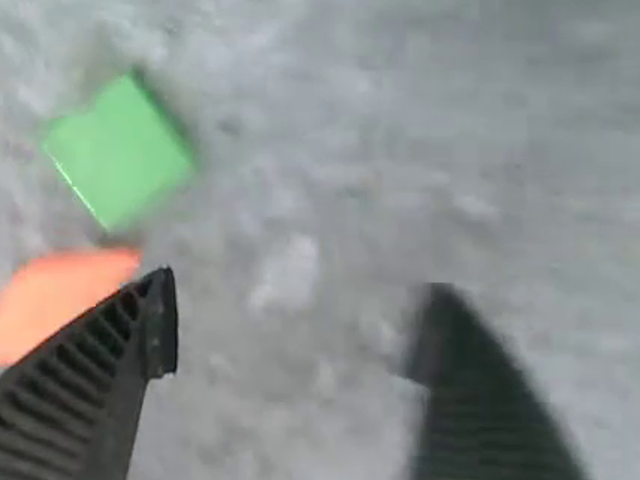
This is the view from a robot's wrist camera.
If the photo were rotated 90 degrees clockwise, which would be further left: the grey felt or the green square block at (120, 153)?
The green square block.
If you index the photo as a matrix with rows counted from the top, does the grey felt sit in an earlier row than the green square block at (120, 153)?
Yes.
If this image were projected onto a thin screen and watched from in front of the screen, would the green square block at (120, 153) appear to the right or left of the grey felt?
Left.
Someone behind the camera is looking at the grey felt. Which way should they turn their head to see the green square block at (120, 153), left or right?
Left.
